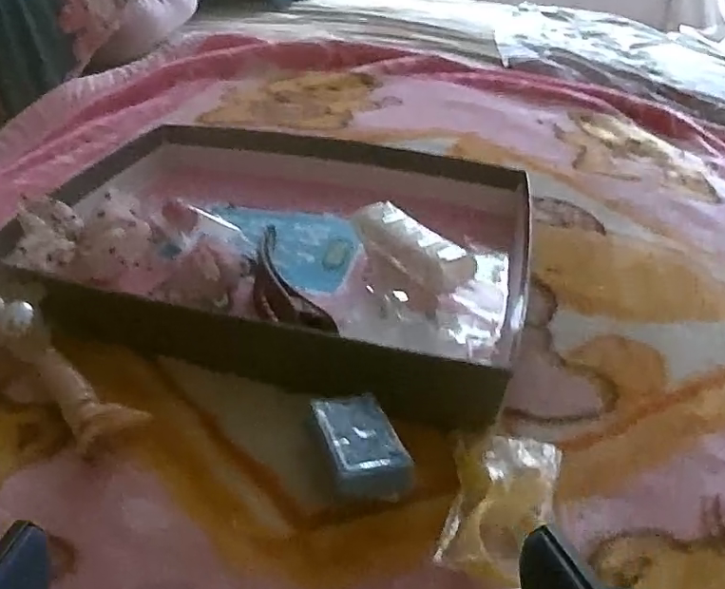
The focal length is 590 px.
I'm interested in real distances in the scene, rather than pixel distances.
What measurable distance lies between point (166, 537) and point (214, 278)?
14.6 centimetres

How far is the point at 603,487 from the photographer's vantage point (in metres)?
0.231

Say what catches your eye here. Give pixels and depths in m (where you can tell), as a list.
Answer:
- dark shallow tray (253, 352): 0.260 m
- clear plastic bag (500, 504)
- cream beaded bracelet (72, 400)
- small blue box (362, 457): 0.206 m

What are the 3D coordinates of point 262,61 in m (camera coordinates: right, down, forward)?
(-0.126, -0.320, 0.741)

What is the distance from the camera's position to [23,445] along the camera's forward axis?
220 millimetres

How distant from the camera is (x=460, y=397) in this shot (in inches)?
9.59

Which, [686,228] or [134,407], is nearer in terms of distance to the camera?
[134,407]

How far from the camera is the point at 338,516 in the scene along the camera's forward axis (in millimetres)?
209

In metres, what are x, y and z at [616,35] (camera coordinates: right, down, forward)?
(0.678, -0.691, 1.326)

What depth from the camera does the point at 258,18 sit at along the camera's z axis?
1.173 meters

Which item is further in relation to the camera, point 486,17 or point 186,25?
point 486,17

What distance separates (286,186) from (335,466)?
11.16 inches

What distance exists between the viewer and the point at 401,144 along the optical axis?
0.527 metres

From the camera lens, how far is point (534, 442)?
0.246 meters

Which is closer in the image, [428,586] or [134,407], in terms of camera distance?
[428,586]

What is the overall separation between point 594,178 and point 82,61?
0.590m

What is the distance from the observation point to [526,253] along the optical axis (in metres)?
0.314

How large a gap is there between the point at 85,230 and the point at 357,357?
192mm
